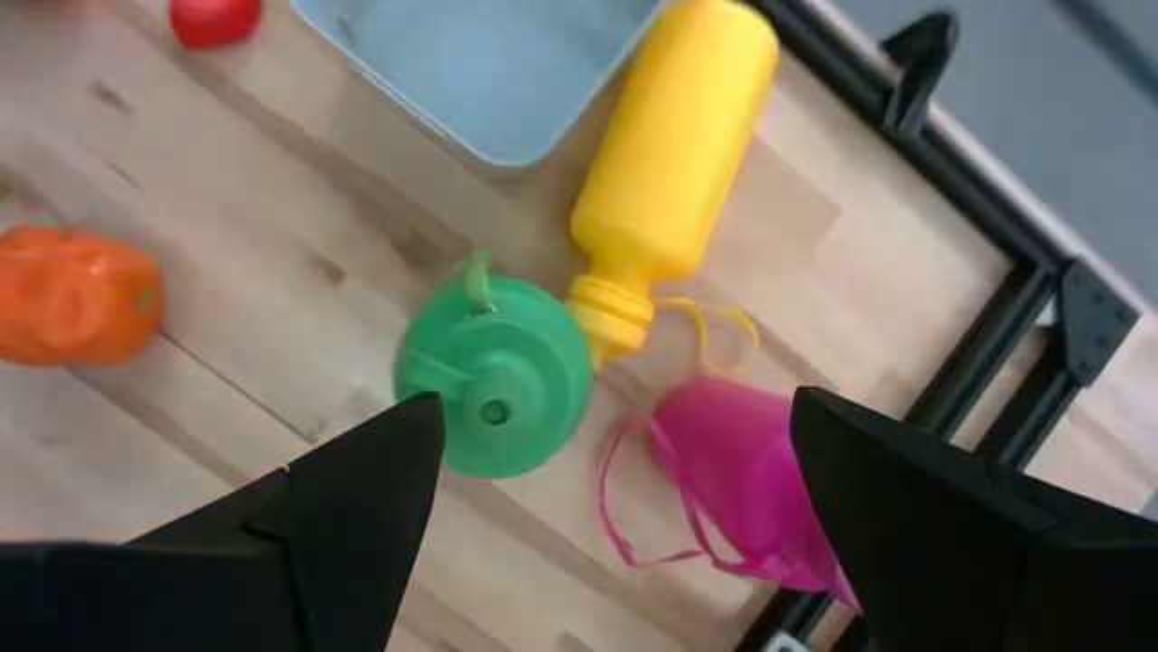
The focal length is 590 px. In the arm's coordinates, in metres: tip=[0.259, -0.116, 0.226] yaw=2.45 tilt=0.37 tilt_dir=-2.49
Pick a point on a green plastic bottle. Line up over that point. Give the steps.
Green plastic bottle: at (493, 352)
Going straight down, the gripper lands at: (593, 385)
Error right in the image ~ -0.029 m
Error up in the image ~ 0.011 m
Image right, in the arm's axes = (cos(yaw), sin(yaw)) = (cos(2.45), sin(2.45)) = (-0.770, 0.638)
Image up, in the arm's axes = (-sin(yaw), cos(yaw)) = (-0.638, -0.770)
Move = error right * image right + error up * image up = -0.029 * (-0.770, 0.638) + 0.011 * (-0.638, -0.770) = (0.015, -0.027) m
Target = tip + move = (0.259, -0.116) + (0.015, -0.027) = (0.274, -0.143) m
Distance to move = sqrt(0.015**2 + (-0.027)**2) = 0.031 m
Lined up already (within 0.02 m)? 0.031 >= 0.02, so no
